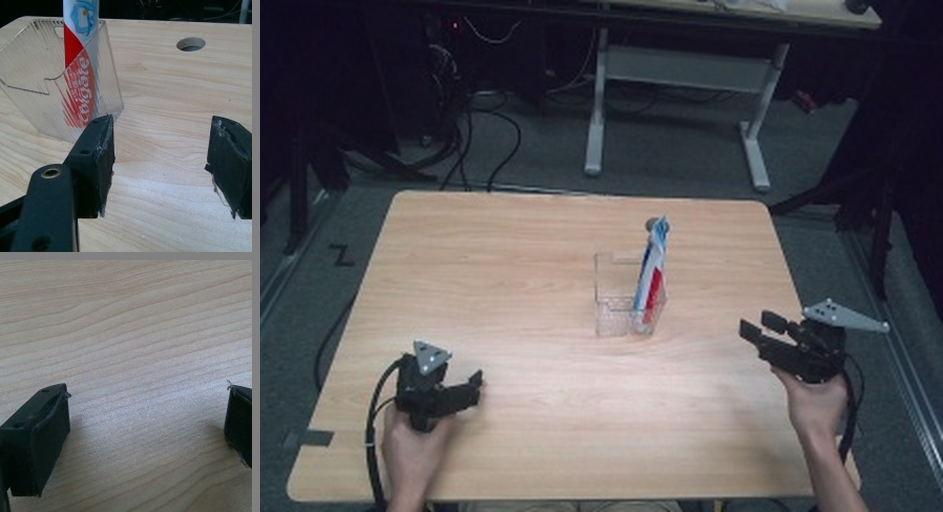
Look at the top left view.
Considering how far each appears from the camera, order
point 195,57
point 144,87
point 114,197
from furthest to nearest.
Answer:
1. point 195,57
2. point 144,87
3. point 114,197

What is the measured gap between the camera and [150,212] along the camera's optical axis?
0.684ft

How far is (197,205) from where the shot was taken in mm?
202

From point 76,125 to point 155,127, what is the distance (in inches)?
3.69

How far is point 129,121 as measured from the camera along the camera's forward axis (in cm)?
29.5

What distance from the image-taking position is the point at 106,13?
4.741ft

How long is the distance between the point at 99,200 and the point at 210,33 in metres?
0.41

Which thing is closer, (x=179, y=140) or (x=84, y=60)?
(x=84, y=60)

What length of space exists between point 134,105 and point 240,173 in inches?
9.66

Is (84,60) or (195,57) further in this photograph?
(195,57)

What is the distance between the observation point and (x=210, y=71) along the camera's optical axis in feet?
1.07

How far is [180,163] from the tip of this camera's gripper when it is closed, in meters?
0.14

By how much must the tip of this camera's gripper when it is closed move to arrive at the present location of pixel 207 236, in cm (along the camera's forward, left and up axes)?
(7.2, -5.0, -8.5)

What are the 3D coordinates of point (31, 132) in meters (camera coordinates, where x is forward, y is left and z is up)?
(0.324, 0.130, -0.009)

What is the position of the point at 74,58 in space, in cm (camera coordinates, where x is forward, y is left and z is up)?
(22.0, 4.9, 6.4)

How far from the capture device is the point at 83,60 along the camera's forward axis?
8.53 inches

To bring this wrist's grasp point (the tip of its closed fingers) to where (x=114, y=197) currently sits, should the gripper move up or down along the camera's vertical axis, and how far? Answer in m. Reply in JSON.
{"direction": "down", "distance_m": 0.065}

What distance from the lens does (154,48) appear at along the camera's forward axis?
1.332ft

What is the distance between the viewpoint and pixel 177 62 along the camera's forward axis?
0.36m

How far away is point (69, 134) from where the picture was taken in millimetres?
274

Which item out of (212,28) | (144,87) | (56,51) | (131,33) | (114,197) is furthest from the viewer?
(131,33)

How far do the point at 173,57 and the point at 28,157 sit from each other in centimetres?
26.5

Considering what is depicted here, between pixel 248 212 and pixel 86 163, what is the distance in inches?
2.19

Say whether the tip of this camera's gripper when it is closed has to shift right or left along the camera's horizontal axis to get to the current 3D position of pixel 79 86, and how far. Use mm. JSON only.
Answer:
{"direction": "left", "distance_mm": 62}

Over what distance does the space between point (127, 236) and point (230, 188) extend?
0.476 feet

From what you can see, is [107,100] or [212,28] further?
[212,28]

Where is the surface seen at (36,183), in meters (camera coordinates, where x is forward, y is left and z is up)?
(0.065, 0.025, -0.016)
